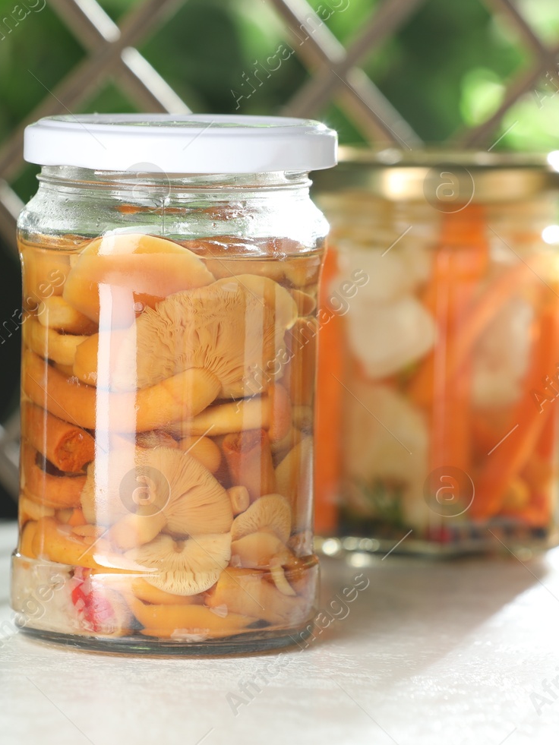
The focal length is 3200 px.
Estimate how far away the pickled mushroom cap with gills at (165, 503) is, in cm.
69.6
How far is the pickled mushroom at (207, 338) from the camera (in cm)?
69.6
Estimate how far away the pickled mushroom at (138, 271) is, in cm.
69.4
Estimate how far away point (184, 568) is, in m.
0.70
